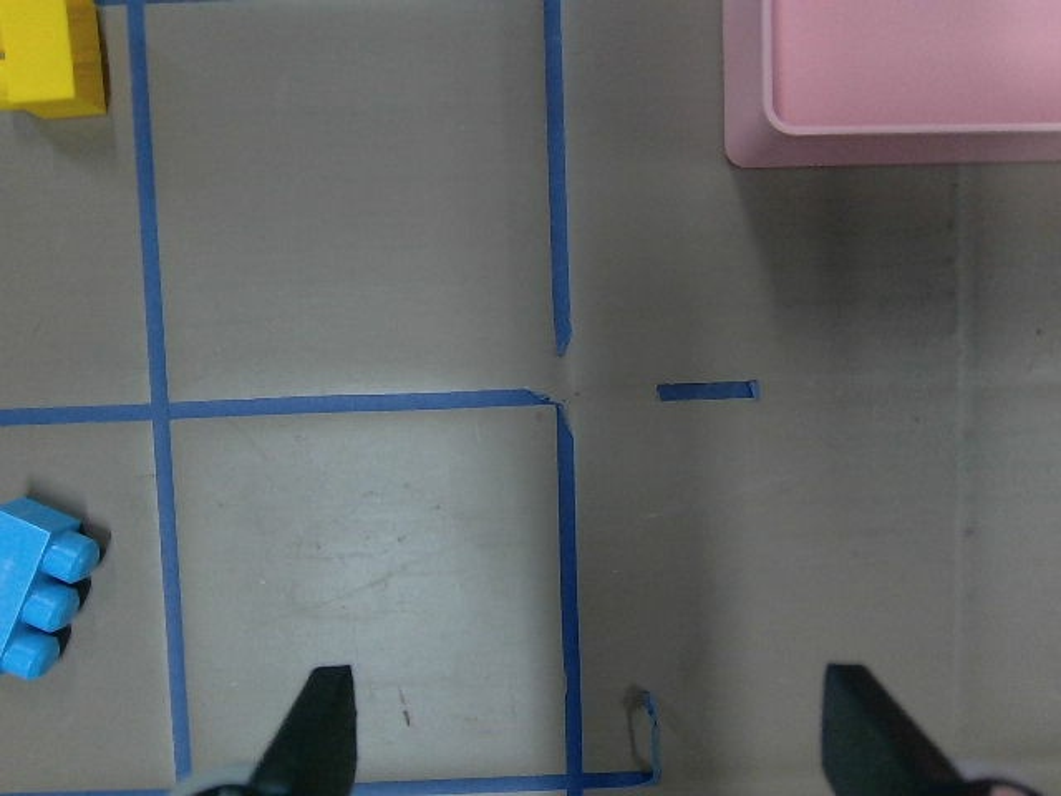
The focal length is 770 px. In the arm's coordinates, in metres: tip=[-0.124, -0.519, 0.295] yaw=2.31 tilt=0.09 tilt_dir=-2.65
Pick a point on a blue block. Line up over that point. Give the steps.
Blue block: at (45, 551)
Where the gripper would land: (549, 485)
Gap right in the picture ≈ -0.285 m
Gap up in the picture ≈ -0.027 m
Picture right, in the arm's axes = (cos(yaw), sin(yaw)) = (cos(2.31), sin(2.31)) = (-0.674, 0.739)
Picture up, in the arm's axes = (-sin(yaw), cos(yaw)) = (-0.739, -0.674)
Move = gap right × picture right + gap up × picture up = -0.285 × (-0.674, 0.739) + (-0.027) × (-0.739, -0.674) = (0.212, -0.192) m
New position = tip + move = (-0.124, -0.519) + (0.212, -0.192) = (0.088, -0.711) m
Distance to move = √(0.212² + (-0.192)²) = 0.286 m
Lined up before the move (within 0.02 m)? 0.286 ≥ 0.02, so no
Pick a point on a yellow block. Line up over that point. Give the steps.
Yellow block: at (50, 37)
Where the gripper would land: (549, 485)
Gap right in the picture ≈ -0.265 m
Gap up in the picture ≈ 0.254 m
Picture right, in the arm's axes = (cos(yaw), sin(yaw)) = (cos(2.31), sin(2.31)) = (-0.674, 0.739)
Picture up, in the arm's axes = (-sin(yaw), cos(yaw)) = (-0.739, -0.674)
Move = gap right × picture right + gap up × picture up = -0.265 × (-0.674, 0.739) + 0.254 × (-0.739, -0.674) = (-0.009, -0.367) m
New position = tip + move = (-0.124, -0.519) + (-0.009, -0.367) = (-0.133, -0.886) m
Distance to move = √((-0.009)² + (-0.367)²) = 0.367 m
Lined up before the move (within 0.02 m)? 0.367 ≥ 0.02, so no
